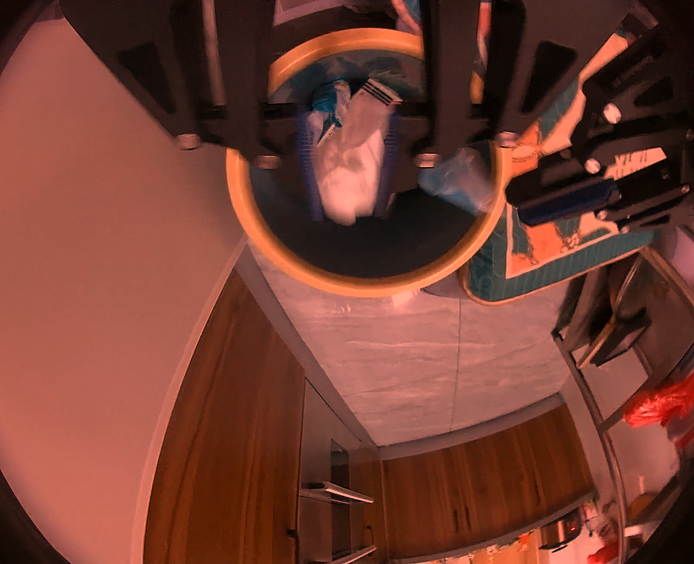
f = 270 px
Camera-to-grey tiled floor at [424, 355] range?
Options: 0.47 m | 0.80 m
0.80 m
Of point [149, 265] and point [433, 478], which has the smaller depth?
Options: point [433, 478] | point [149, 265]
point [149, 265]
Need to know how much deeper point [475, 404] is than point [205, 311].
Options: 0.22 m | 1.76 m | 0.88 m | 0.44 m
0.88 m
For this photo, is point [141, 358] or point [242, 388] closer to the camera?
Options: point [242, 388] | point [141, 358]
point [141, 358]
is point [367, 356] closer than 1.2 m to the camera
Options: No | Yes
Yes
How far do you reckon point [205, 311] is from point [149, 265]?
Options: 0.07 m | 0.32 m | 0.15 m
0.07 m
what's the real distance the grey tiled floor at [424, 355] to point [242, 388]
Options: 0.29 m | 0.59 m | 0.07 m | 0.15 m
0.59 m
